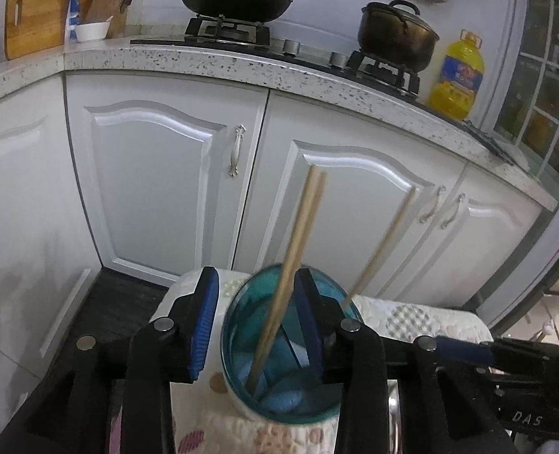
Operator: Estimate depth: the teal-rimmed utensil holder seen at <293, 366>. [inches]
Robot: 7.8
Operator: The pot seen at <397, 33> — depth? [inches]
Robot: 18.1
Operator: i need the depth for the oil bottle seen at <457, 75>
[inches]
Robot: 25.9
Operator: Looking from the camera, how much further away is point <351, 133> than point <202, 315>? [inches]
Robot: 14.0
